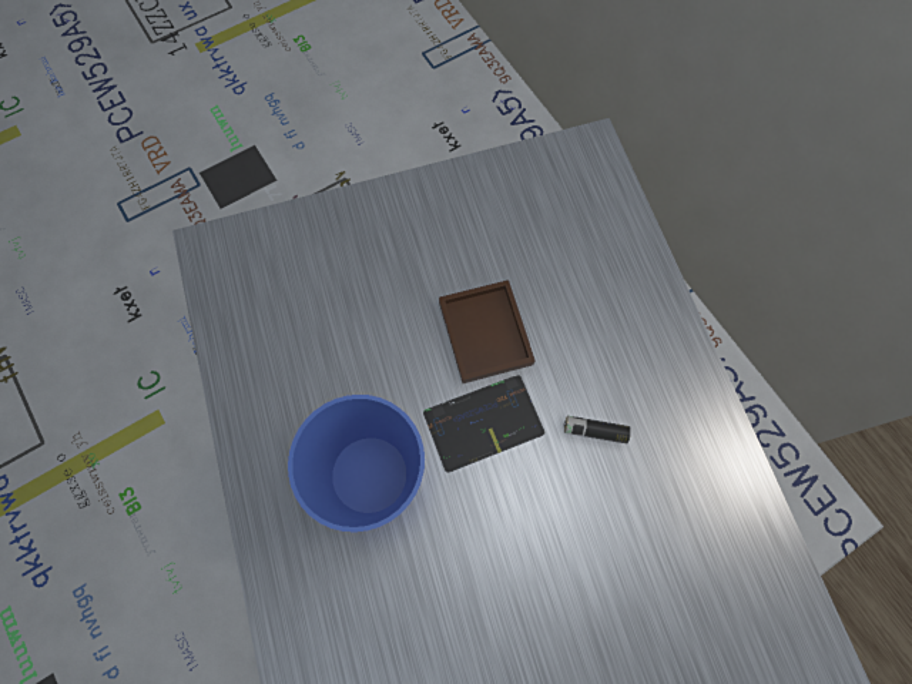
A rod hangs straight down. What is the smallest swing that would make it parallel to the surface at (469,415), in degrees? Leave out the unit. 90
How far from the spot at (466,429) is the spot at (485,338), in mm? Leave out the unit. 78
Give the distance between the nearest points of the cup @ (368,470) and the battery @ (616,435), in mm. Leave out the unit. 122
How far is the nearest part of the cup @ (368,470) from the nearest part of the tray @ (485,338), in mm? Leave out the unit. 69
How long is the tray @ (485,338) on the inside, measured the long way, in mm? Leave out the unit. 66
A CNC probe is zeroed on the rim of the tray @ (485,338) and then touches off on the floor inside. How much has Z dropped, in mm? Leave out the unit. 8
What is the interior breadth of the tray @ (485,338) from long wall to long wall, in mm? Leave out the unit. 53
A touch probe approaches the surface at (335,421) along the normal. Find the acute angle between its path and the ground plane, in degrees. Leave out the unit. 10
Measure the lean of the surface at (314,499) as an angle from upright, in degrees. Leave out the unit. 10
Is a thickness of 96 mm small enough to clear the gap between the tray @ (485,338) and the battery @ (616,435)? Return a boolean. false
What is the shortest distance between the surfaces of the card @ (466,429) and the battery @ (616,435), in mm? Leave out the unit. 15
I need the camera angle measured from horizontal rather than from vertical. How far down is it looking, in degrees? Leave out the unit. 71
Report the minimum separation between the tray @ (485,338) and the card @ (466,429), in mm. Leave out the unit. 4
